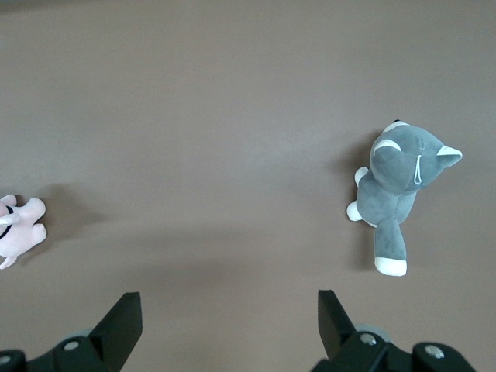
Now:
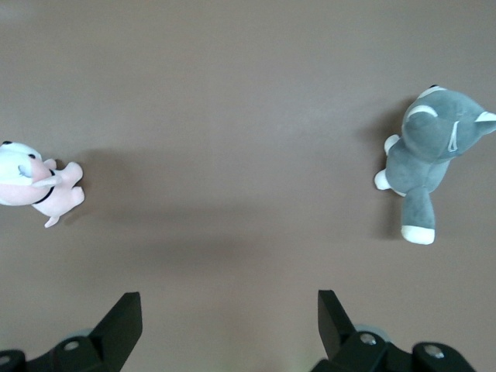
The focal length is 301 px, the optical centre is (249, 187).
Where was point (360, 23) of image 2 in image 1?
[326, 61]
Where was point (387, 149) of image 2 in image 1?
[357, 181]
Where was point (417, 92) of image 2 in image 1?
[382, 126]
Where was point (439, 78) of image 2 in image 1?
[402, 113]
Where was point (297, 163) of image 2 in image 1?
[270, 195]
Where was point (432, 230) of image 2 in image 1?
[404, 262]
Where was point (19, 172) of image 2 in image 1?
out of view
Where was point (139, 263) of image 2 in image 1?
[105, 305]
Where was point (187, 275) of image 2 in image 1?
[157, 316]
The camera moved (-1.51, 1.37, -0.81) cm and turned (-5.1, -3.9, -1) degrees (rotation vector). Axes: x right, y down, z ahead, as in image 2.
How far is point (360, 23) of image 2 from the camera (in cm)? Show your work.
In image 1: (326, 61)
Lens distortion: small
With the camera's turn undone = (326, 61) rotated by (5.1, 3.9, 1) degrees = (355, 27)
Disparity in x = 355 - 360 = -5 px, too small to triangulate
Depth by eye ≈ 59.0 cm
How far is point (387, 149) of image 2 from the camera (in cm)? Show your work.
In image 1: (357, 181)
Lens distortion: small
With the camera's turn undone = (357, 181) rotated by (5.1, 3.9, 1) degrees = (382, 156)
Disparity in y = 156 - 149 = 7 px, too small to triangulate
Depth by eye ≈ 59.9 cm
